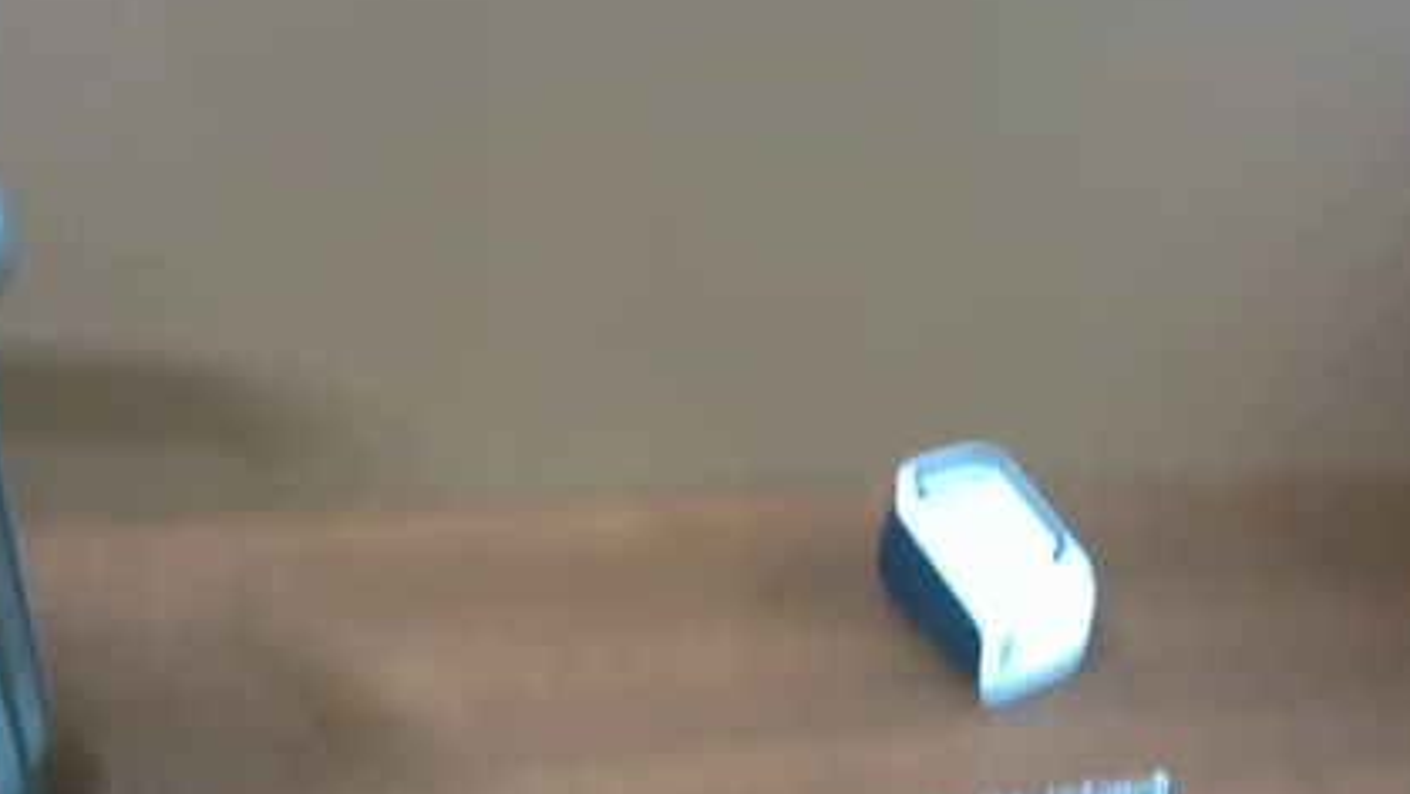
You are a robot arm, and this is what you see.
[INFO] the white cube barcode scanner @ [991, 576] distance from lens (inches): 24.0
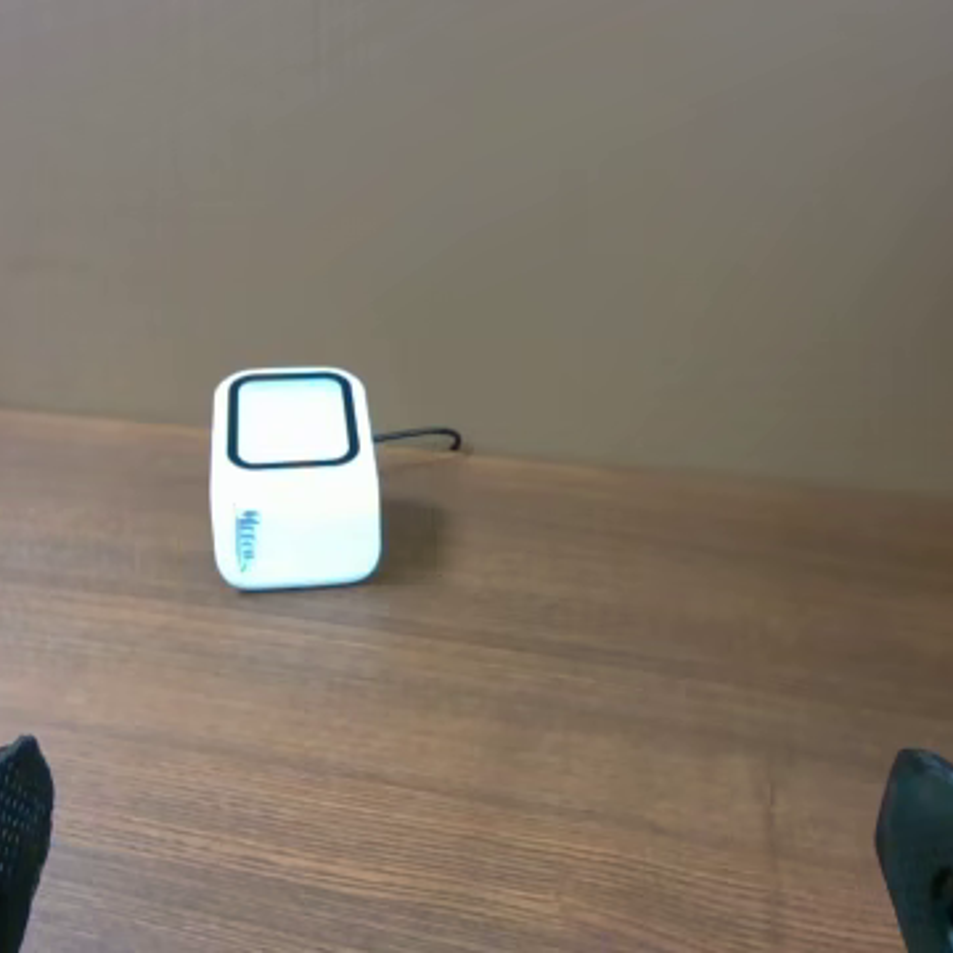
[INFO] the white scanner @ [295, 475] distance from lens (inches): 18.1
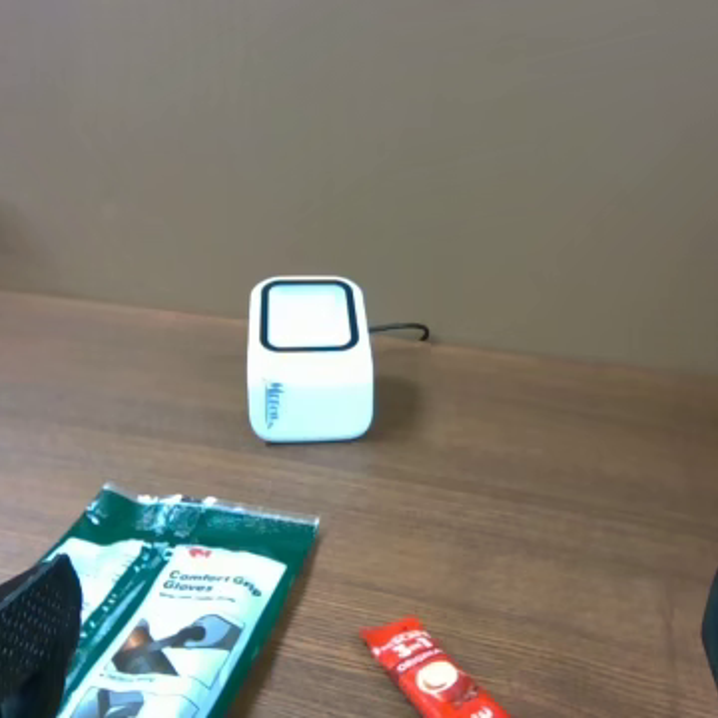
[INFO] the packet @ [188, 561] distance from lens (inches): 13.2
